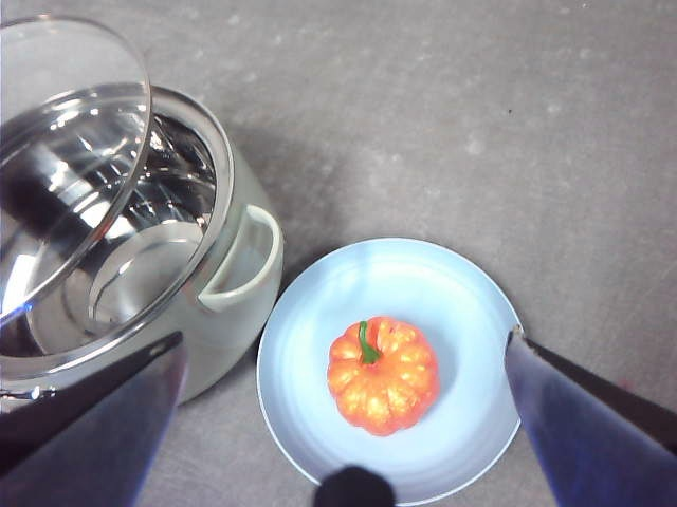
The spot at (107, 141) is 10.7 cm above the tabletop.
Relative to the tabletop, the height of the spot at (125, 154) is 9.5 cm.
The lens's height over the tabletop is 37.1 cm.
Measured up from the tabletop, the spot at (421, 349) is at 5.5 cm.
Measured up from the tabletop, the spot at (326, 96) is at 0.0 cm.
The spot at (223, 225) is 13.2 cm above the tabletop.
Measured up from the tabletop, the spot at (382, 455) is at 0.0 cm.
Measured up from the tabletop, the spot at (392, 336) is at 5.6 cm.
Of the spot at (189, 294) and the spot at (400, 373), the spot at (400, 373) is lower.
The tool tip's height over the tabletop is 24.2 cm.
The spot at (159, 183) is 6.7 cm above the tabletop.
